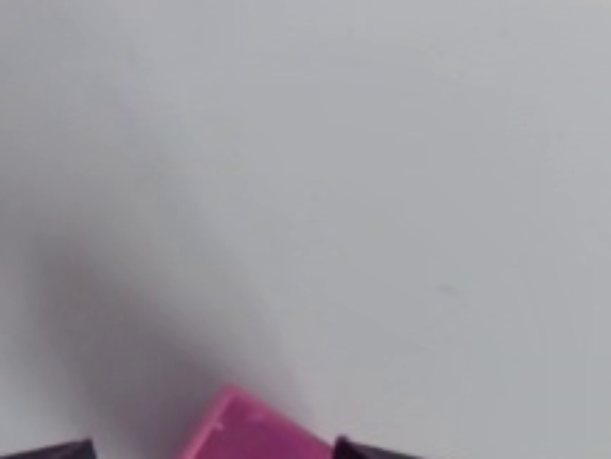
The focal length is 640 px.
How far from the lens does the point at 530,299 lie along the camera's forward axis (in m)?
0.147

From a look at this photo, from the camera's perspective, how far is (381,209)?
0.147 meters

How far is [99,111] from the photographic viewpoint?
0.145 meters

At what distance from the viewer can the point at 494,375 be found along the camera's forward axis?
0.142 m

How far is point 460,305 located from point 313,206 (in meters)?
0.041

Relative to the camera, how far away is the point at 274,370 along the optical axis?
0.137m

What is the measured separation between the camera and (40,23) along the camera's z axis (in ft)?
0.485

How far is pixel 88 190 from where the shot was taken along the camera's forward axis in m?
0.140

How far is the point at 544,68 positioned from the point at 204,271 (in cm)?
10.4

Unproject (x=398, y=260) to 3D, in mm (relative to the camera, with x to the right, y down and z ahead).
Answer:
(21, 7, 145)

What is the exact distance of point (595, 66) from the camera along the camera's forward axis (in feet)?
0.535

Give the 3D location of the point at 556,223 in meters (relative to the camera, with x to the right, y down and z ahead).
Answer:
(0.063, -0.002, 0.152)

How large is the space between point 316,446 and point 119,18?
0.365 ft

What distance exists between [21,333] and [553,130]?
0.139 meters

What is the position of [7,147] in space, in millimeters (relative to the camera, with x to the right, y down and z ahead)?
(-70, -21, 140)

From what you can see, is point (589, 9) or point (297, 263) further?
point (589, 9)

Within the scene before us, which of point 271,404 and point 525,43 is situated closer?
point 271,404

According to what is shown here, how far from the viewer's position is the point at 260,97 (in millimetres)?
149

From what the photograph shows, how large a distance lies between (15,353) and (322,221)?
76 millimetres

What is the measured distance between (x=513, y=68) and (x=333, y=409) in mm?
98
